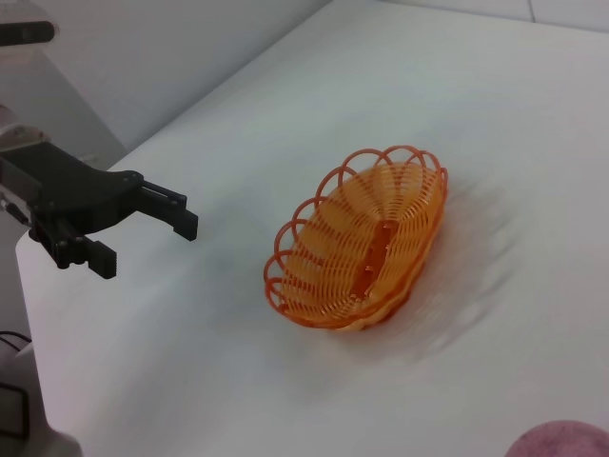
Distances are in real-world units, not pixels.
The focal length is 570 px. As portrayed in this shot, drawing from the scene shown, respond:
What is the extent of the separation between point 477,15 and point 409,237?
338 millimetres

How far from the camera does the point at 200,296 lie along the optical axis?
1.685ft

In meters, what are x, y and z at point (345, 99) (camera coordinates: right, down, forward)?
(0.039, -0.145, 0.642)

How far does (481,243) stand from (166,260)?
32.0cm

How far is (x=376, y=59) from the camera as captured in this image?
0.674m

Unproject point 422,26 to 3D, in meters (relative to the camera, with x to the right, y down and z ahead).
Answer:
(0.130, -0.239, 0.680)

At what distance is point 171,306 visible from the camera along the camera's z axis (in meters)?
0.523

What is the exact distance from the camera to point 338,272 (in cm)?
43.5

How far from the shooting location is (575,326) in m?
0.331

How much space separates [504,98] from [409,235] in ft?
0.577

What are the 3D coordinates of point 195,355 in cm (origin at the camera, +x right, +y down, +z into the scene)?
(-9.2, 10.0, 46.2)

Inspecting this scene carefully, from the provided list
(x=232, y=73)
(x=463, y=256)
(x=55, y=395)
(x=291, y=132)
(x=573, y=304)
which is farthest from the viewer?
(x=232, y=73)

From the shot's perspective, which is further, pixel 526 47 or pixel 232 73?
pixel 232 73

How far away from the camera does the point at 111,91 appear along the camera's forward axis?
0.762 m

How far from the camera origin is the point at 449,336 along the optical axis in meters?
0.365

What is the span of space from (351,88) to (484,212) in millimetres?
287

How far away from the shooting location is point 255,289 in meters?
0.485

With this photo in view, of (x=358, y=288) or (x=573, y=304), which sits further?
(x=358, y=288)

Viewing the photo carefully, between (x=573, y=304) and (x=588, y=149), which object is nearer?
(x=573, y=304)

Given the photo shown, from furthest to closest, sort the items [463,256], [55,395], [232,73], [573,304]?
1. [232,73]
2. [55,395]
3. [463,256]
4. [573,304]

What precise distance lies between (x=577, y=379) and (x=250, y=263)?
287mm

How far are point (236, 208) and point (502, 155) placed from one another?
0.872ft

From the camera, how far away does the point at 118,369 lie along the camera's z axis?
1.626 feet
